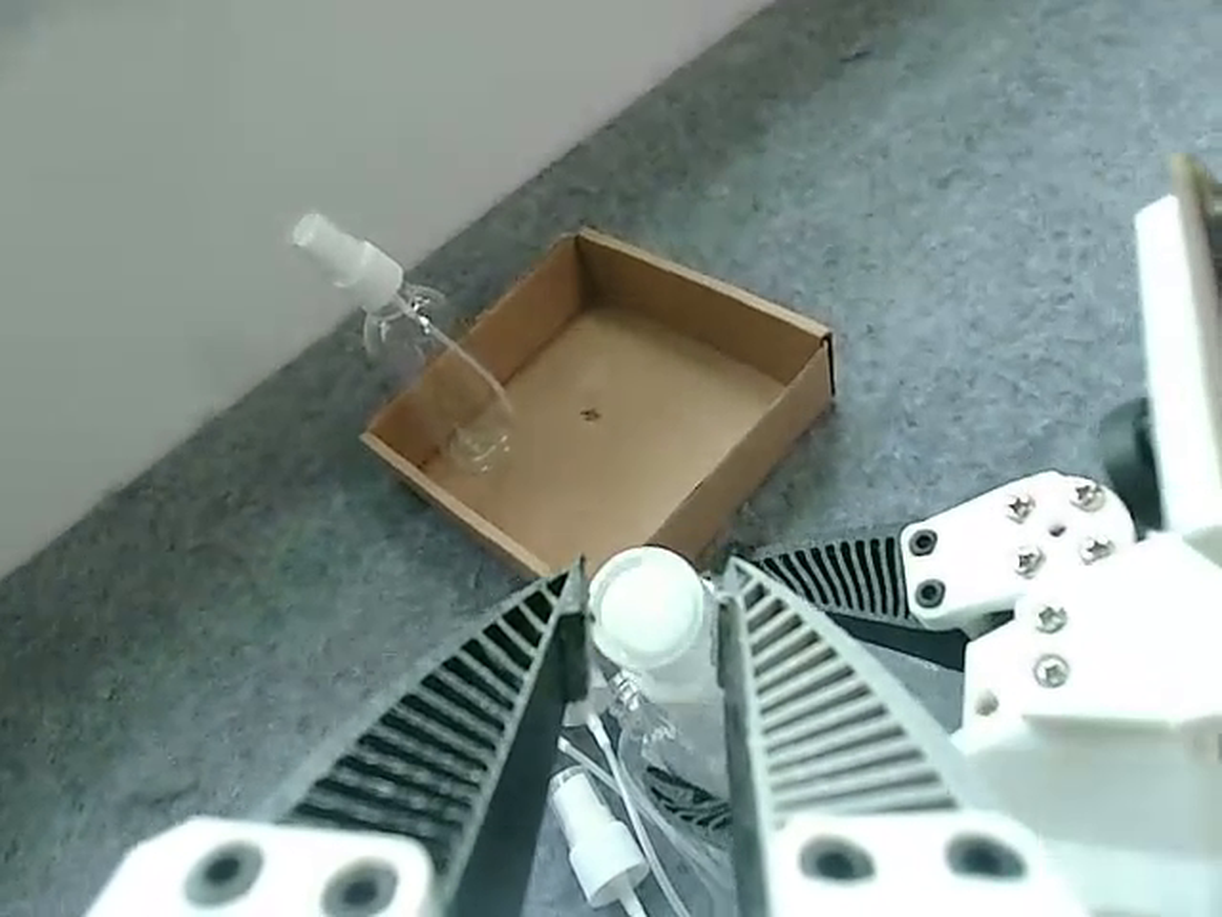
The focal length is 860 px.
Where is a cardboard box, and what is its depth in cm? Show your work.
Pixel: (659, 383)
Opposite edges: (487, 543), (713, 281)
Size in pixels = sqrt((713 - 487)^2 + (543 - 281)^2) = 346 px
Physical size: about 15.5 cm
Depth = focal length * physical size / size in pixels = 860 * 15.5 / 346 = 38.5 cm
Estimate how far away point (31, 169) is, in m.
0.385
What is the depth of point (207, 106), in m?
0.418
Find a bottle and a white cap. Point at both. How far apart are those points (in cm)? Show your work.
Bottle: at (468, 411), depth: about 42.2 cm
White cap: at (354, 262), depth: about 32.4 cm
Offset across the image: about 5.7 cm
Depth offset = 42.2 - 32.4 = 9.8 cm
Distance = sqrt(offset across the image^2 + depth offset^2) = sqrt(5.7^2 + 9.8^2) = 11.3 cm
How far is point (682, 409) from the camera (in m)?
0.405
